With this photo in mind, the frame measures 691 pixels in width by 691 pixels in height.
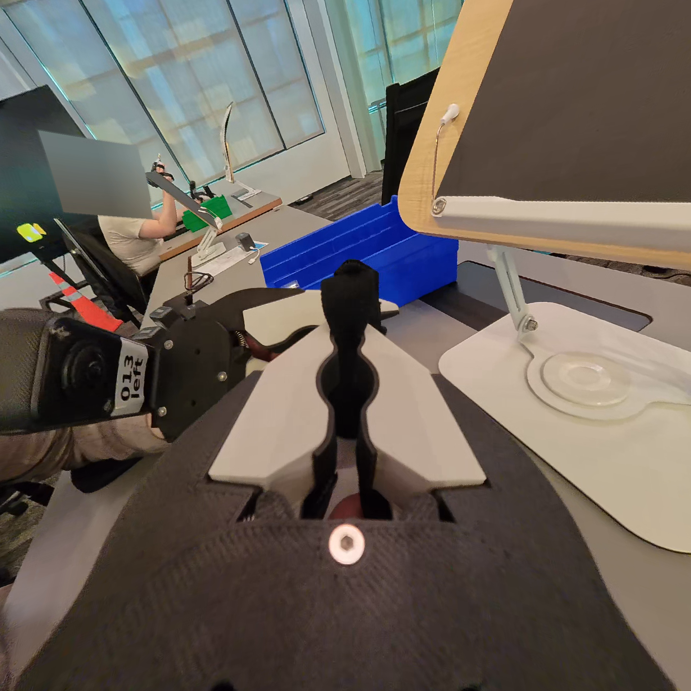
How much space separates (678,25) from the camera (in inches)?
5.41

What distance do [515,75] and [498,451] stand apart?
0.837 ft

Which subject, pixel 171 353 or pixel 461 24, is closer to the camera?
pixel 171 353

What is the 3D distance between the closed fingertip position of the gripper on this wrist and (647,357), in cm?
28.8

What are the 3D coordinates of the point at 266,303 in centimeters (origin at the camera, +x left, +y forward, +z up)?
(4.8, 17.5, 2.5)

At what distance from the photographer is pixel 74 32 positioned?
3.199 metres

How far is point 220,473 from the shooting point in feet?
0.213

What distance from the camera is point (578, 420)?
9.38 inches

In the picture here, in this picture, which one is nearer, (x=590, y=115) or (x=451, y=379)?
(x=590, y=115)

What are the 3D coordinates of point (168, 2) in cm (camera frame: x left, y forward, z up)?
(206.8, 338.2, 400.3)

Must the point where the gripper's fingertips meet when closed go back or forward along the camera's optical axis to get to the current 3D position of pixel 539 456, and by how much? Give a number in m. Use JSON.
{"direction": "forward", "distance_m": 0.075}

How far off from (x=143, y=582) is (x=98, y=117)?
543.1 cm

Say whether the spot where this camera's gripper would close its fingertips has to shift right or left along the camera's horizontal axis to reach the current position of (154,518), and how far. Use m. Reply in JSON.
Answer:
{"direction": "left", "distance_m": 0.038}

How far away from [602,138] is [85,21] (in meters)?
5.496

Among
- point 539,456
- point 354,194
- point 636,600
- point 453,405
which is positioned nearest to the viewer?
point 453,405

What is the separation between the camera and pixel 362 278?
114 millimetres

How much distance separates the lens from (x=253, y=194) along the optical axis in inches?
82.67

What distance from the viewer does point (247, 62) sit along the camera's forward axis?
12.832 ft

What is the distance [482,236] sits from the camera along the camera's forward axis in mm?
206

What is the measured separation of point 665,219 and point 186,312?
0.908 meters

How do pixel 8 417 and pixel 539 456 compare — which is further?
pixel 539 456

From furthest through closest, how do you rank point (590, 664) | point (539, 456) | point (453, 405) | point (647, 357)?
point (647, 357) > point (539, 456) > point (453, 405) > point (590, 664)

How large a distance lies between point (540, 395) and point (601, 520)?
0.099 metres

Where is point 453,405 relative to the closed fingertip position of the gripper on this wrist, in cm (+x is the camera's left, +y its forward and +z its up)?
(-3.1, -6.9, -3.2)

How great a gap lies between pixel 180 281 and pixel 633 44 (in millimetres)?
1337

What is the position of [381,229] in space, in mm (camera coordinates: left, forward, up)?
(-71, 567, 226)

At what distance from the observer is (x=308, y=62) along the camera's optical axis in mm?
4120
